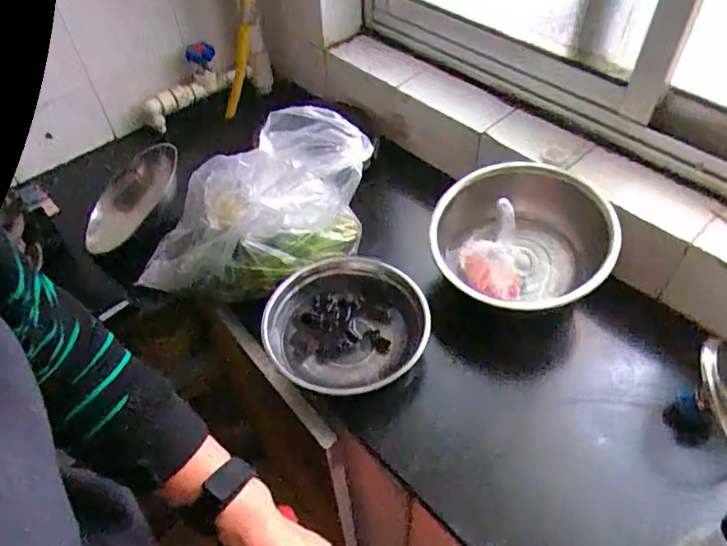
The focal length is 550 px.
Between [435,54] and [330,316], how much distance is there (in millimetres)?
582

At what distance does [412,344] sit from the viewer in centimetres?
76.8

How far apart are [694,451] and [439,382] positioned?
0.344 metres

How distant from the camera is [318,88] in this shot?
121.3 cm

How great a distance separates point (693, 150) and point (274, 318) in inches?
25.21

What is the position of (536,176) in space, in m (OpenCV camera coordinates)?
(0.271, -0.151, 0.857)

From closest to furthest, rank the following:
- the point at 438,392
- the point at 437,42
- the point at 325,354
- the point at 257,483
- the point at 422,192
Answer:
the point at 257,483 < the point at 325,354 < the point at 438,392 < the point at 437,42 < the point at 422,192

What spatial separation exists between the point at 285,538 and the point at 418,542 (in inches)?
20.66

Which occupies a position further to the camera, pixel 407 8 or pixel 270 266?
pixel 407 8

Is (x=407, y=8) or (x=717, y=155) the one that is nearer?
(x=717, y=155)

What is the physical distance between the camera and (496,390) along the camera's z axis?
2.698 feet

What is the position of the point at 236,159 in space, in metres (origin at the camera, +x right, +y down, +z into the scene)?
(-0.159, -0.141, 0.683)

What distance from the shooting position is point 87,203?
3.098ft

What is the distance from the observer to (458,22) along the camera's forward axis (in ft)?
3.122

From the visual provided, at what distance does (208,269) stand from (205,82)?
1.990 feet

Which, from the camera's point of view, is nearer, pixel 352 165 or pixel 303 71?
pixel 352 165

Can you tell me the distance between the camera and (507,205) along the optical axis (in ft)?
2.368

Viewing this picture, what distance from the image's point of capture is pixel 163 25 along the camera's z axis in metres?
1.032

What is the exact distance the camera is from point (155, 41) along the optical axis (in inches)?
41.12

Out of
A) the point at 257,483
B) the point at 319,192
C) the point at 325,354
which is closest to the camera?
the point at 257,483

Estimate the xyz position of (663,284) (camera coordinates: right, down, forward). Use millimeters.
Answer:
(433, 16, 791)

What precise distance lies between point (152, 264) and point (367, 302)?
32.0cm

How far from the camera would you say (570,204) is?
0.860 metres
